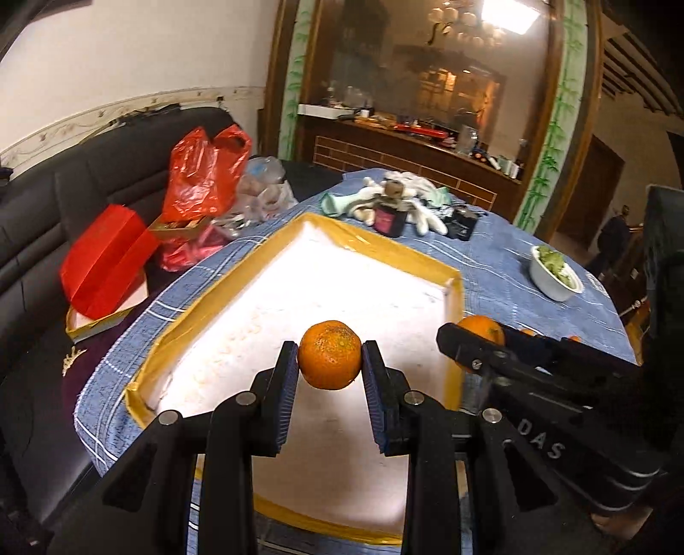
pixel (489, 178) observed depth (metres): 1.010
pixel (359, 416) observed depth (metres): 0.196
pixel (240, 378) observed depth (metres): 0.202
pixel (148, 261) observed depth (metres): 0.674
pixel (359, 63) observed depth (metres): 1.131
pixel (210, 308) observed depth (metres): 0.224
line length pixel (148, 261) to pixel (240, 378) (metres): 0.689
pixel (411, 89) camera distance (metres): 1.095
